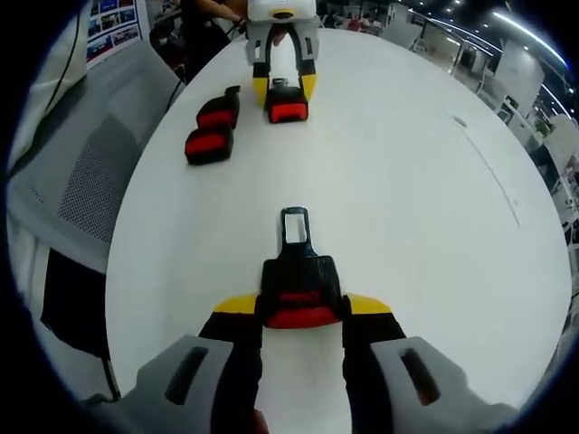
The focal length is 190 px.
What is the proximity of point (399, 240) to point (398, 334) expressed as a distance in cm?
10.8

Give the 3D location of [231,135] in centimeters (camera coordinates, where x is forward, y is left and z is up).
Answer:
(18.7, 6.9, 9.0)

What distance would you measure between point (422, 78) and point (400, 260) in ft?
2.191

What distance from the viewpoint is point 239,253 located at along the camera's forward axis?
0.479 ft

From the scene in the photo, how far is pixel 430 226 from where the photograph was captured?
0.161 meters

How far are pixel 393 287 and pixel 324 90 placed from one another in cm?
34.2

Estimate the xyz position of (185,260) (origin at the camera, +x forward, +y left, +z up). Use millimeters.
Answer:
(140, 93, -36)

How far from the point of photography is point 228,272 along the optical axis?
138mm

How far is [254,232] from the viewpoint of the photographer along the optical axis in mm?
156

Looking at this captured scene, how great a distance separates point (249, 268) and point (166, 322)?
0.284 ft

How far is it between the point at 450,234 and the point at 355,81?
14.55 inches

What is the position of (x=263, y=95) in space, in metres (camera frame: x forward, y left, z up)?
(0.220, 0.042, 0.166)

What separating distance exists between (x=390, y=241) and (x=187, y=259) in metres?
0.175

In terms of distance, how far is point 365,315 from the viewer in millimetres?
80

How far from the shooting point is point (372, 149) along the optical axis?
21.4cm

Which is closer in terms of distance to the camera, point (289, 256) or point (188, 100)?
point (289, 256)

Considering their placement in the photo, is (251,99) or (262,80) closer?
(262,80)

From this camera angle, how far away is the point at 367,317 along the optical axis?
0.255 feet

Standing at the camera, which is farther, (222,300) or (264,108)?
(264,108)

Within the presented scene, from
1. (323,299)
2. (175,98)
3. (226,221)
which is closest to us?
(323,299)

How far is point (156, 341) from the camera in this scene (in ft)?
0.335

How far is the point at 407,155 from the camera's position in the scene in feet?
0.706

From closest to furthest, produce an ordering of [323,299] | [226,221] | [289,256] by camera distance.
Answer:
[323,299] → [289,256] → [226,221]
